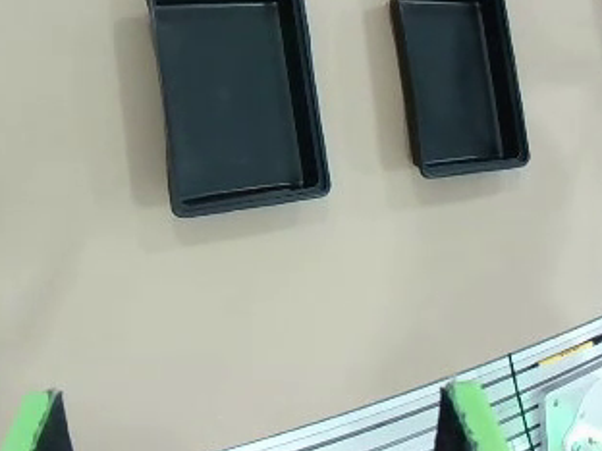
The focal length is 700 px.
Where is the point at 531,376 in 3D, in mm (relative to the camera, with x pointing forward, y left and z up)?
(898, -315, -207)

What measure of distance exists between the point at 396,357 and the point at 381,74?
26.9 centimetres

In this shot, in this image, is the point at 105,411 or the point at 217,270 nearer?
the point at 105,411

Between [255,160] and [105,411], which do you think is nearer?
[105,411]

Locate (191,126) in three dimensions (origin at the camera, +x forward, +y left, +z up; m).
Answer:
(0.563, 0.089, 0.082)

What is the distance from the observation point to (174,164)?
1.724ft

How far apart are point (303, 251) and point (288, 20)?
0.202 metres

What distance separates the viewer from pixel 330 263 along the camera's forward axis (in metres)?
0.620

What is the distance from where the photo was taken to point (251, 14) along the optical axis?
1.917 ft

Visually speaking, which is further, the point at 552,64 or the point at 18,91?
the point at 552,64

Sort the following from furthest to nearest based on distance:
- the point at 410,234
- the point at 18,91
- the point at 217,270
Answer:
the point at 410,234 → the point at 217,270 → the point at 18,91

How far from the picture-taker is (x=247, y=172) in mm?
585

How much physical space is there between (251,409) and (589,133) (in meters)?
0.495

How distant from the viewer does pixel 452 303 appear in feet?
2.224

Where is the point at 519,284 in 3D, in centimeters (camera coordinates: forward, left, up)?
(71.7, -23.4, -6.4)

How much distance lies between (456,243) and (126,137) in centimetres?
33.7

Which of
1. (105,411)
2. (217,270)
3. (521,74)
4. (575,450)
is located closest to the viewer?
(105,411)

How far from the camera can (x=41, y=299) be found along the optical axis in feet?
1.684

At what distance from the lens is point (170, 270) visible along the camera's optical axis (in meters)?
0.558

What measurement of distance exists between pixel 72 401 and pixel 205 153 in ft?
0.759

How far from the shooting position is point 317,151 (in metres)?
0.586

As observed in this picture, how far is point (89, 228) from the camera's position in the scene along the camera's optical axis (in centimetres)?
52.9

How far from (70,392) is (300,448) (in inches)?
12.96
